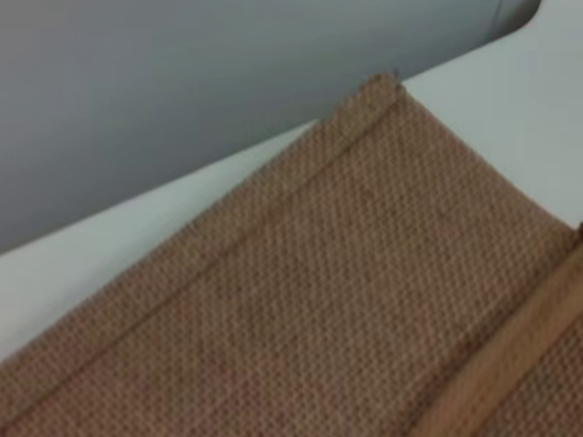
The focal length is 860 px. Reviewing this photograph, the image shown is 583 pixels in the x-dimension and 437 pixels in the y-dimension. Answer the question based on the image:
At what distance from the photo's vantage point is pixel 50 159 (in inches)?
11.85

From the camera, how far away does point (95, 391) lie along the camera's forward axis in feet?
0.720

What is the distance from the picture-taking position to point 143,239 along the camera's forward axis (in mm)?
267

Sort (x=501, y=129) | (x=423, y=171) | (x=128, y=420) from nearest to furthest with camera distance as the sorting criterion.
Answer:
(x=128, y=420), (x=423, y=171), (x=501, y=129)

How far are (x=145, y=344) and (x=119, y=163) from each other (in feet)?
0.370

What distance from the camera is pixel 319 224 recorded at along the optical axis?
0.253 metres

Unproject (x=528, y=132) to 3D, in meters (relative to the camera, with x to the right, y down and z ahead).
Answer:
(0.085, -0.031, 0.317)

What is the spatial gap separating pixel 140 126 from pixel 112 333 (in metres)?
0.110

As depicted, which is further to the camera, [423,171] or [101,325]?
[423,171]

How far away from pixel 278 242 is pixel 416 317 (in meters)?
0.044

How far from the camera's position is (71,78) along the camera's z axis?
280 millimetres

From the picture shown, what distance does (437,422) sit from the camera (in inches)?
8.57

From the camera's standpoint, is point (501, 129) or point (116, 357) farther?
point (501, 129)

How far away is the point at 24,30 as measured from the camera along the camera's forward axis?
25.7cm

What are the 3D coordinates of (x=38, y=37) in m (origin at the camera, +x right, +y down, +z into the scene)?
(-0.078, -0.056, 0.261)

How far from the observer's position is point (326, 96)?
1.210 feet

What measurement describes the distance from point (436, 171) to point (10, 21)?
0.445 ft

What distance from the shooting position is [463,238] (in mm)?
257

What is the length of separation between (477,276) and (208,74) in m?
0.126

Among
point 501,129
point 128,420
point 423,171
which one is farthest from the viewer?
point 501,129

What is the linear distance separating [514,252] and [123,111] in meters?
0.142

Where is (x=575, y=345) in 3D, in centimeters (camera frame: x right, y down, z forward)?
(7.7, 3.4, 24.3)
